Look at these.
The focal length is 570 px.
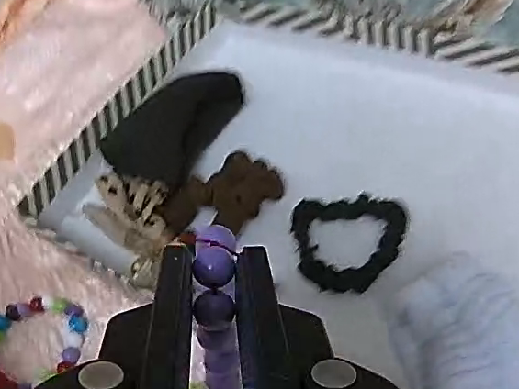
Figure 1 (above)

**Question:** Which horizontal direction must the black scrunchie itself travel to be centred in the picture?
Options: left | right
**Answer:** left

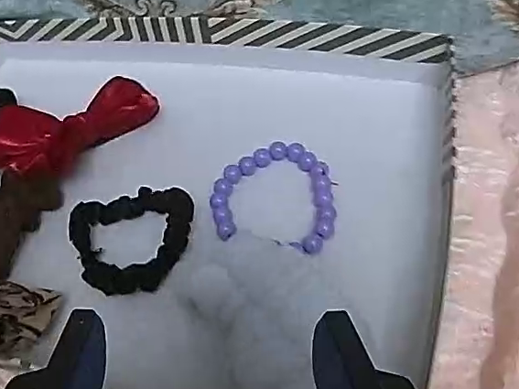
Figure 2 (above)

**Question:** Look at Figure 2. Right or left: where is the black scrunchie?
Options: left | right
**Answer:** left

